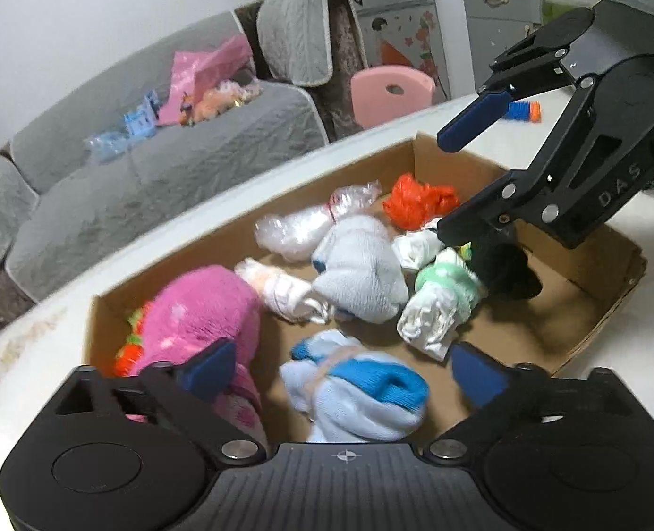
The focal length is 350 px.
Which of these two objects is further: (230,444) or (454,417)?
(454,417)

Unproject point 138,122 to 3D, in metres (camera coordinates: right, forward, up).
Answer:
(-0.720, 1.123, 0.535)

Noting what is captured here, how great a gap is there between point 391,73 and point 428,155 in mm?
516

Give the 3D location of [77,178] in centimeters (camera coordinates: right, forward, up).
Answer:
(-96.9, 108.7, 33.1)

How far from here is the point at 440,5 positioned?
1.10 metres

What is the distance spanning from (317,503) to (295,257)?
0.22m

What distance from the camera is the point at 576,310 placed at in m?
0.18

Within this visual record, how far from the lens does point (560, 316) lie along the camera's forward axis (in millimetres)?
178

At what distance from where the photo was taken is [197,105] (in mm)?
1036

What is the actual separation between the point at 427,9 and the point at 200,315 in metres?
1.49

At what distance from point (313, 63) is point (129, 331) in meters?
0.92

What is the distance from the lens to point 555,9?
12.80 inches

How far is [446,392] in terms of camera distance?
0.542ft

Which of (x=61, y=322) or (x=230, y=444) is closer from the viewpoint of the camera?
(x=230, y=444)

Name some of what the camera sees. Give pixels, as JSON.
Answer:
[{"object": "cardboard box", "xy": [597, 320]}]

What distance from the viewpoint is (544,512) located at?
0.113 feet

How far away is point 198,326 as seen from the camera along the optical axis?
16.5 cm

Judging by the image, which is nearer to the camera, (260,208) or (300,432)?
(300,432)
